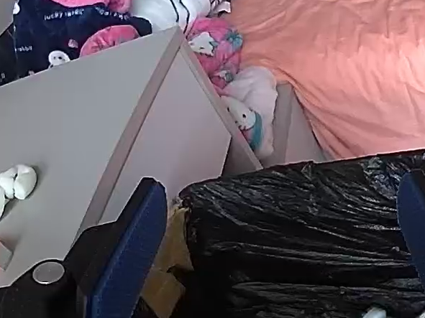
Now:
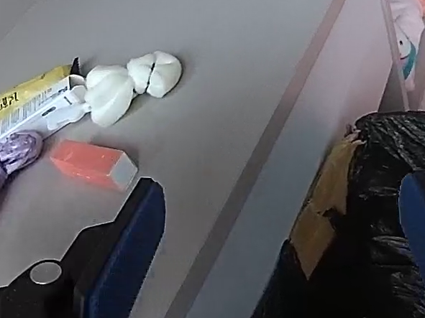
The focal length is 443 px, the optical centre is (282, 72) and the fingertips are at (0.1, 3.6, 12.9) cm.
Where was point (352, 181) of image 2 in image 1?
[190, 242]
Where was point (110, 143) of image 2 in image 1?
out of view
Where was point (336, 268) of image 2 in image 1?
[194, 315]
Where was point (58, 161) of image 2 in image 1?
out of view
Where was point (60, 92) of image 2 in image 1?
out of view
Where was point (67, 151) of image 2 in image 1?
out of view
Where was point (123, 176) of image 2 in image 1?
[2, 259]
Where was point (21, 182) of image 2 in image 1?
out of view
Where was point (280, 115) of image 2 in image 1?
[98, 203]
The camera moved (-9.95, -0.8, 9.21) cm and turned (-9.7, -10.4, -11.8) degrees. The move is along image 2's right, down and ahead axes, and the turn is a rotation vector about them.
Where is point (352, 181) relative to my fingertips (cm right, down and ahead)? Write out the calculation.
In image 1: (190, 242)
Lens distortion: too large to triangulate
Depth by eye ≈ 36.7 cm
Right of the camera ≈ 6.0 cm
Down from the camera ≈ 9.3 cm
Offset = (right, down, depth) - fingertips = (6.0, 9.3, 36.7) - (0.1, 3.6, 12.9) = (5.9, 5.7, 23.8) cm
Would the fingertips close on that exact spot? no
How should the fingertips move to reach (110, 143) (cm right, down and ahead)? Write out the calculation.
In image 1: out of view, so can't triangulate
Depth by eye ≈ 29.6 cm
Right of the camera ≈ -12.2 cm
Down from the camera ≈ 5.1 cm
Offset = (right, down, depth) - fingertips = (-12.2, 5.1, 29.6) - (0.1, 3.6, 12.9) = (-12.3, 1.5, 16.7) cm
Would the fingertips close on that exact spot? no
